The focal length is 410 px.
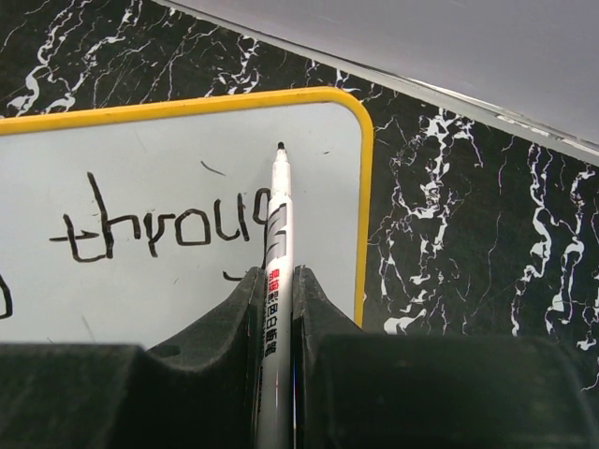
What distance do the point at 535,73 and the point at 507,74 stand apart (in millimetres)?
30

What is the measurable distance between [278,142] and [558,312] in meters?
0.395

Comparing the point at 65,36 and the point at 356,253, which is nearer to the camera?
the point at 356,253

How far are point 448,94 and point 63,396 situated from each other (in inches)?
22.12

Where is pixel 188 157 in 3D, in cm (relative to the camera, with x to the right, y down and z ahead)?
(-5.2, -3.1, 18.9)

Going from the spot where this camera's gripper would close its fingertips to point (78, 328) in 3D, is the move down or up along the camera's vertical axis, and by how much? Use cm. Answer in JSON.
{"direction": "down", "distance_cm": 4.3}

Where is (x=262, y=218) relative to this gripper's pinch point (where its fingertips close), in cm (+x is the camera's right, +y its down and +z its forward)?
(-1.2, -2.2, 6.6)

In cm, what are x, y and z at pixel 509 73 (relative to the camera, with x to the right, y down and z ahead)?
(25.2, -18.1, 48.2)

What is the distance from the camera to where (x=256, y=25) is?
1.719ft

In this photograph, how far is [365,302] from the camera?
0.411 metres

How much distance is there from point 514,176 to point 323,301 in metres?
0.459

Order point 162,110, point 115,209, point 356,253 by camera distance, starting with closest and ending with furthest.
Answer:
1. point 162,110
2. point 115,209
3. point 356,253

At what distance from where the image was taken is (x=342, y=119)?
0.622ft

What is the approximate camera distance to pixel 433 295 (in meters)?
0.421

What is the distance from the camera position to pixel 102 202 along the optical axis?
19.5 centimetres

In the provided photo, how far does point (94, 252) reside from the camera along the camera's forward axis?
0.210m

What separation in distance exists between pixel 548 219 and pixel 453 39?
236 mm

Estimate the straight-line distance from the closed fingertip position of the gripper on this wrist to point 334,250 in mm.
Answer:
86

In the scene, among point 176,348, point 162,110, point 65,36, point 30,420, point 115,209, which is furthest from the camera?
point 65,36

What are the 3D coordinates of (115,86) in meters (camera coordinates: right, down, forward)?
(-0.212, -0.159, 0.468)

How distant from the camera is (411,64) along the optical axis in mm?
514

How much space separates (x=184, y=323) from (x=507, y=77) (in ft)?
1.534

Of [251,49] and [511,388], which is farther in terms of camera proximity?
[251,49]

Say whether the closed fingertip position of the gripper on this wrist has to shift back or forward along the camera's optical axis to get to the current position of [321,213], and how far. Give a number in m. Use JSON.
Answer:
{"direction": "forward", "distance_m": 0.068}

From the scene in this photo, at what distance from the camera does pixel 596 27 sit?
1.319ft

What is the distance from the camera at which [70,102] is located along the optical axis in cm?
45.4

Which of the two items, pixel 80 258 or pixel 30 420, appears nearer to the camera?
pixel 30 420
